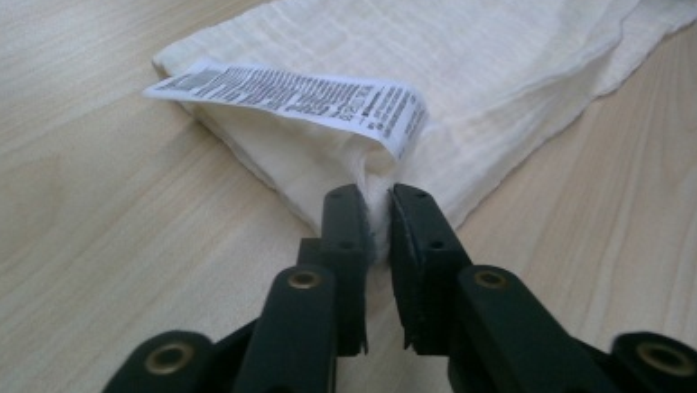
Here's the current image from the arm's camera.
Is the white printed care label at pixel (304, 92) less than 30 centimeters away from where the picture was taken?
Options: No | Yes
Yes
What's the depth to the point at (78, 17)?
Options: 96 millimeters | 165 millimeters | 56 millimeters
165 millimeters
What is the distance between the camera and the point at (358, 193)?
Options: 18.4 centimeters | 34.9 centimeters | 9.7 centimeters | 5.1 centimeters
9.7 centimeters
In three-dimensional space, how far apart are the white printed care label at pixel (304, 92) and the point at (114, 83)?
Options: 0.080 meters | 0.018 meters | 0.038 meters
0.080 meters
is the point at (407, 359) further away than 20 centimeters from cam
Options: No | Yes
No
